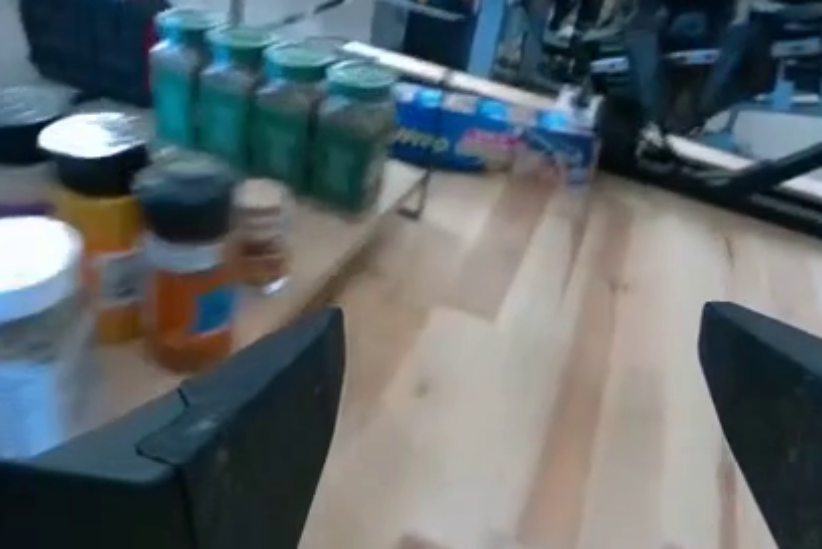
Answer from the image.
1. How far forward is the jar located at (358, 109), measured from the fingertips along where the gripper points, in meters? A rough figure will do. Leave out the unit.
0.33
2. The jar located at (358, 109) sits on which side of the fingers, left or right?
left
